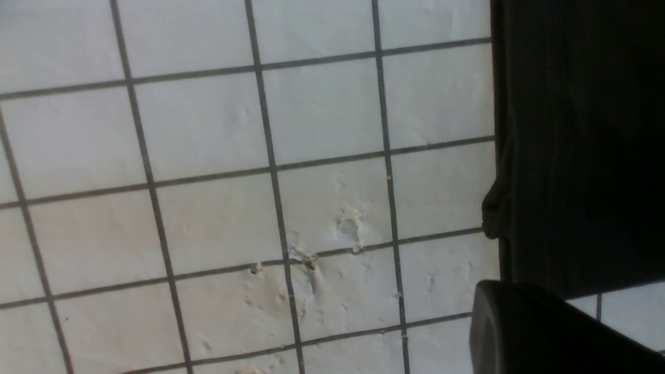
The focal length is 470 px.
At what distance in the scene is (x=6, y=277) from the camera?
0.18 metres

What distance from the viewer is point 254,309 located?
7.76 inches

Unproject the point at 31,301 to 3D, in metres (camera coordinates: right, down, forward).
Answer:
(-0.120, 0.043, 0.186)

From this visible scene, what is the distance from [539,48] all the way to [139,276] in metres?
0.18

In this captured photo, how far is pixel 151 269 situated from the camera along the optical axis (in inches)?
7.42

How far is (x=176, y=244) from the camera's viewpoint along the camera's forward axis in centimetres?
18.7

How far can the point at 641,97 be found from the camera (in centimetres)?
19.0

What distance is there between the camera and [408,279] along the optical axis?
0.664 ft

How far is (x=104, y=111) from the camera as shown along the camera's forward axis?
0.566 feet

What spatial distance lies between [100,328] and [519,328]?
0.17 meters

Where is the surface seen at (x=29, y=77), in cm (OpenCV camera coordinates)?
(-10.8, -4.1, 16.7)

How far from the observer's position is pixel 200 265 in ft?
0.62

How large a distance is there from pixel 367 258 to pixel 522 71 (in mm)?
96

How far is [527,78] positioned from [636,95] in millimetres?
48

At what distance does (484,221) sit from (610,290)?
0.216 ft

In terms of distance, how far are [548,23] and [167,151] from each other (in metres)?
0.15

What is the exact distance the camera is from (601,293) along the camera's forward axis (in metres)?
0.22

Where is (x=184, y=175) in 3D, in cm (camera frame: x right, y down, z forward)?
(-5.7, -0.7, 18.0)
